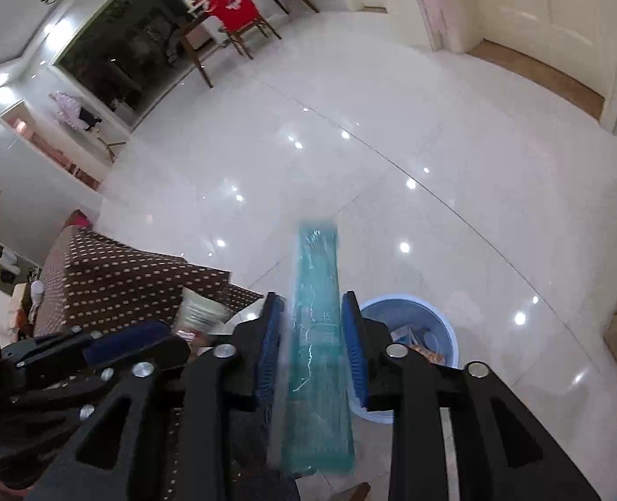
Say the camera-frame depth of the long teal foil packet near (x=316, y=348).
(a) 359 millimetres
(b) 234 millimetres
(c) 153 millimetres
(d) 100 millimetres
(d) 100 millimetres
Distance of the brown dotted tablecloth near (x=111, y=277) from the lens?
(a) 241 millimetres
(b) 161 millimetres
(a) 241 millimetres
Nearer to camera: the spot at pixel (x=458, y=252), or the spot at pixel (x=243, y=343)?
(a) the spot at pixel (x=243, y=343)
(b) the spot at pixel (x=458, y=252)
(a) the spot at pixel (x=243, y=343)
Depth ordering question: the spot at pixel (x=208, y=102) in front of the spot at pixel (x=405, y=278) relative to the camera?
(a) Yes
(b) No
(b) No
